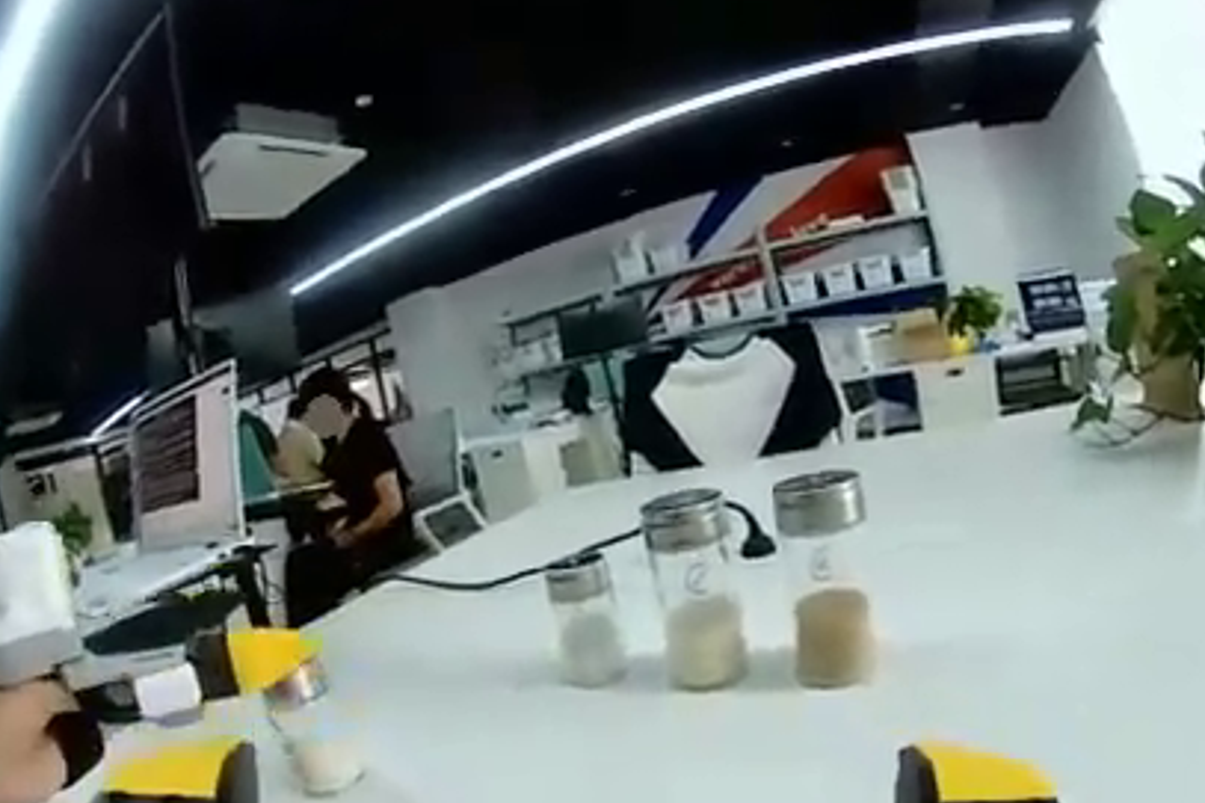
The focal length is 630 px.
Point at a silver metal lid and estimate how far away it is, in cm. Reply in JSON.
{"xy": [824, 502], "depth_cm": 32.2}
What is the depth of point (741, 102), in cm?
388.0
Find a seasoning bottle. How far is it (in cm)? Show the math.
Location: (706, 644)
Opposite edges: (659, 596), (732, 584)
Apparent size = √((732 - 659)² + (596 - 584)²) = 74 px
True size ≈ 4.6 cm
Depth = focal length · true size / apparent size = 630 · 4.6 / 74 = 39.2 cm
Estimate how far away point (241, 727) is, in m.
0.450
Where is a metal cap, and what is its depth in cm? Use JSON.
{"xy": [572, 579], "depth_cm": 41.4}
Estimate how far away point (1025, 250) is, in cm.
366.1
